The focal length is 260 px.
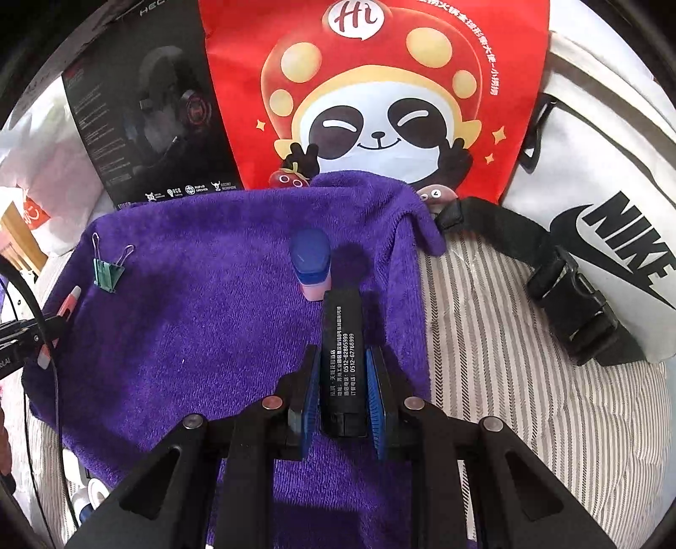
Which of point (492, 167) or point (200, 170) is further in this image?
point (200, 170)

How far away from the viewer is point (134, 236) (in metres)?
0.192

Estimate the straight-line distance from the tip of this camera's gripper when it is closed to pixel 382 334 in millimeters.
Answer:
26

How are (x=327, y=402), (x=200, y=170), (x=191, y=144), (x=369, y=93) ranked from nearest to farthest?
(x=327, y=402)
(x=369, y=93)
(x=191, y=144)
(x=200, y=170)

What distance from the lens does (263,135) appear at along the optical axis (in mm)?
159

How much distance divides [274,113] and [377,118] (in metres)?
0.070

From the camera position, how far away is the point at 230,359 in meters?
0.136

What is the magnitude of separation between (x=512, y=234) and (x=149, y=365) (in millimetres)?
279

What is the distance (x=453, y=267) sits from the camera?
0.173m

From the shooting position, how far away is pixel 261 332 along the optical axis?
14.5 cm

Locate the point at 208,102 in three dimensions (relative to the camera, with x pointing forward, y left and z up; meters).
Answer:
(0.147, 0.106, 0.146)

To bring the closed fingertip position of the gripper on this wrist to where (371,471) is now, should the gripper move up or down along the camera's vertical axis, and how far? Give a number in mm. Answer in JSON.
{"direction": "down", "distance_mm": 51}

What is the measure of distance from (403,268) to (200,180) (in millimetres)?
209

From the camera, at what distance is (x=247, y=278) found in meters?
0.167

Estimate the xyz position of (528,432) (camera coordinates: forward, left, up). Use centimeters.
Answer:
(10.5, -10.8, -8.5)

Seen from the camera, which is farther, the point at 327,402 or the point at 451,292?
the point at 451,292

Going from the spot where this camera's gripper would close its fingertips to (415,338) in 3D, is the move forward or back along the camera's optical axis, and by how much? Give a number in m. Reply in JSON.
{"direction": "back", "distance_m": 0.021}

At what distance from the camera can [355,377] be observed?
110 mm

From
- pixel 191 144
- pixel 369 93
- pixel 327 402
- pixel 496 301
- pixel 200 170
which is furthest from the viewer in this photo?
pixel 200 170

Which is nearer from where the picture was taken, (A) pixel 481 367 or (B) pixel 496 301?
(A) pixel 481 367

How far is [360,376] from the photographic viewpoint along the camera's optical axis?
0.362 ft

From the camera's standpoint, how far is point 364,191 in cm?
16.0

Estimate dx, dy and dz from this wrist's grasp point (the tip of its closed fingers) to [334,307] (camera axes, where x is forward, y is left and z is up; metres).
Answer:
(0.005, 0.005, 0.026)

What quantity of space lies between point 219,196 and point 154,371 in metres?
0.134

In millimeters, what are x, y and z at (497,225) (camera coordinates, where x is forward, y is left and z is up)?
(171, -119, 47)

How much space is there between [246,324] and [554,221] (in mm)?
236

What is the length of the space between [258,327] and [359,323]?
62 millimetres
